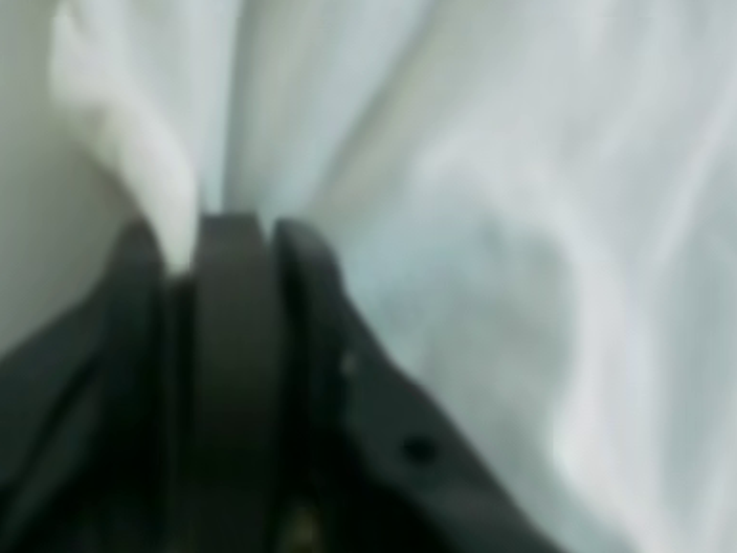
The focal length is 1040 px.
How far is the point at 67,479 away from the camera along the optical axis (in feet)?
0.28

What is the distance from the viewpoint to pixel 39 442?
0.08 meters

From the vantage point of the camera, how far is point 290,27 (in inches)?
5.32

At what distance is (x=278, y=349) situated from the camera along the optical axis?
0.10 m

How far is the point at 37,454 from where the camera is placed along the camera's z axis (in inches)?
3.28

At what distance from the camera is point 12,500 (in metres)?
0.08

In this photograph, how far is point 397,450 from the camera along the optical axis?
0.09 metres

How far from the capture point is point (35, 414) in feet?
0.28
